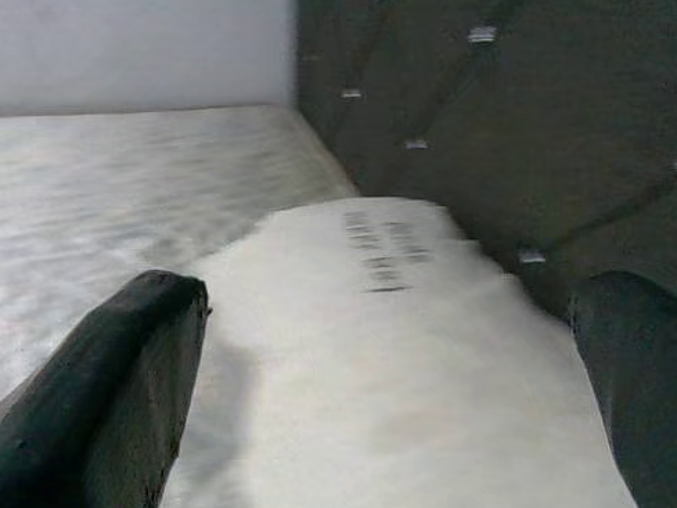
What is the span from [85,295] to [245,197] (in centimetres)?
32.3

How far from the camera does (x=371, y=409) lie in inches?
15.78

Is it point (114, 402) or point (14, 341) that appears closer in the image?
point (114, 402)

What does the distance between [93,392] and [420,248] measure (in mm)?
511

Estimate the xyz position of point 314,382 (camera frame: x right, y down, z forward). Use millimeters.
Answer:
(-18, 99, 434)

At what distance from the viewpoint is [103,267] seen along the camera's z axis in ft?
2.587

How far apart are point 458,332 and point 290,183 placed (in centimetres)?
61.2

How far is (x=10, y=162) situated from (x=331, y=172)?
580mm

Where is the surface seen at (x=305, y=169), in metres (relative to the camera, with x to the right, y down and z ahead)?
(-0.062, -0.157, 1.057)

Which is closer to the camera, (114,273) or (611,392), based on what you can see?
(611,392)

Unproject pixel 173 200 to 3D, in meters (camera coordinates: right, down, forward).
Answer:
(-0.274, -0.090, 0.945)

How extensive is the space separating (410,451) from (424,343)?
10.0 centimetres

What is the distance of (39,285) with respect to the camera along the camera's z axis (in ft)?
2.441

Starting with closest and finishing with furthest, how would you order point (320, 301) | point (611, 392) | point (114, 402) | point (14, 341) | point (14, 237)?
point (114, 402), point (611, 392), point (320, 301), point (14, 341), point (14, 237)

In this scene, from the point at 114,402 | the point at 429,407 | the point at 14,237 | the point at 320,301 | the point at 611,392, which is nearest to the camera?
the point at 114,402

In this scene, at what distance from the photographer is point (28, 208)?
90.5 centimetres

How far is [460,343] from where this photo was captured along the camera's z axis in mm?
445

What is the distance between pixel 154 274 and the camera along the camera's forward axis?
9.3cm

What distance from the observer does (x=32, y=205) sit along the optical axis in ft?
2.995

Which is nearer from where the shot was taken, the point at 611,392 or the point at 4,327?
the point at 611,392

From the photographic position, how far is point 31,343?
65.3cm

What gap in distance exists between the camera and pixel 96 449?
6.1 centimetres
